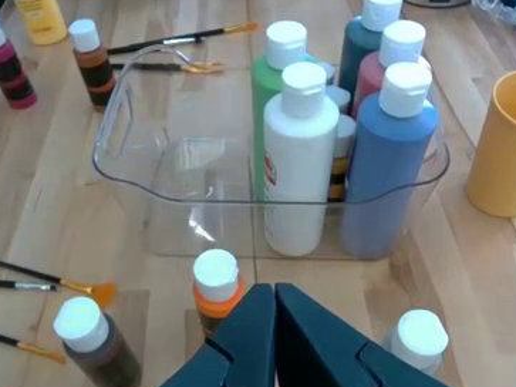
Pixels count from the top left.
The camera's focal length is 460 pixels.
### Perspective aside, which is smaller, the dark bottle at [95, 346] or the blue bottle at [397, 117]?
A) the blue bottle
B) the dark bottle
B) the dark bottle

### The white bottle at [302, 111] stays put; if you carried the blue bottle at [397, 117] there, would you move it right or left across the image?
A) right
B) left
B) left

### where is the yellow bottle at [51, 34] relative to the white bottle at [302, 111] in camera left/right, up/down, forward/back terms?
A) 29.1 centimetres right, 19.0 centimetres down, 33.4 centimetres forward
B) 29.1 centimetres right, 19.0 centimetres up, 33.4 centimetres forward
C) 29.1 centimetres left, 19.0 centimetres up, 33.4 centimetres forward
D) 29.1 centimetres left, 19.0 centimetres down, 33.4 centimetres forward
C) 29.1 centimetres left, 19.0 centimetres up, 33.4 centimetres forward

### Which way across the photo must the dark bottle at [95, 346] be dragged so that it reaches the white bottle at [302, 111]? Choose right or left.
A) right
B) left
A) right

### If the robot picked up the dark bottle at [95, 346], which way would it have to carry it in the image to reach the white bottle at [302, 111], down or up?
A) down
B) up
B) up

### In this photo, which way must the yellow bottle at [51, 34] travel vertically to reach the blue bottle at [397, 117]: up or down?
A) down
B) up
A) down

